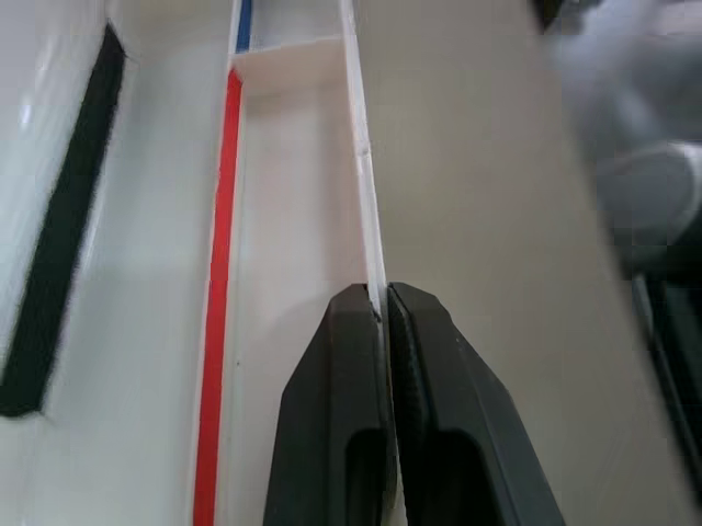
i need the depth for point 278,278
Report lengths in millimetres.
116 millimetres.
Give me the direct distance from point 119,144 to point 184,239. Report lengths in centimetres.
4 centimetres.
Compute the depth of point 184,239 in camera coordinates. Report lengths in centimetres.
12 centimetres.
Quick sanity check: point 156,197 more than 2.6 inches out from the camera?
Yes.
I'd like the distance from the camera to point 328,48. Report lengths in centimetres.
14 centimetres.
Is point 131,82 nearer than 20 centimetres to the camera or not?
Yes.
